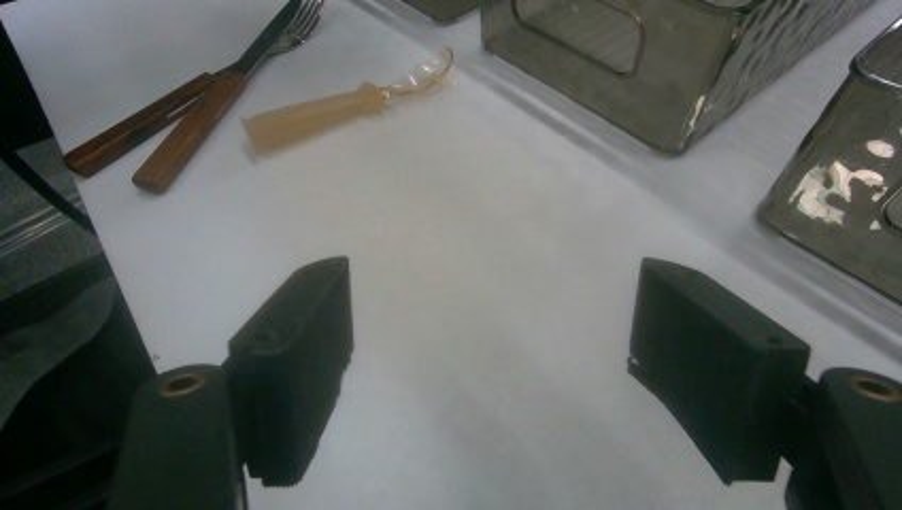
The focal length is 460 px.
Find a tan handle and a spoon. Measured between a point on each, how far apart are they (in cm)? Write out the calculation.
Tan handle: pixel (158, 173), depth ≈ 24.6 cm
Spoon: pixel (279, 126), depth ≈ 25.6 cm
Offset in the image plane ≈ 6.7 cm
Depth offset = 25.6 − 24.6 = 1.0 cm
Straight-line distance = √(offset in the image plane² + depth offset²) = √(6.7² + 1.0²) = 6.8 cm
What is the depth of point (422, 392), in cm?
17.7
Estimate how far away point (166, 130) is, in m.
0.280
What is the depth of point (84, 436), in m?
0.234
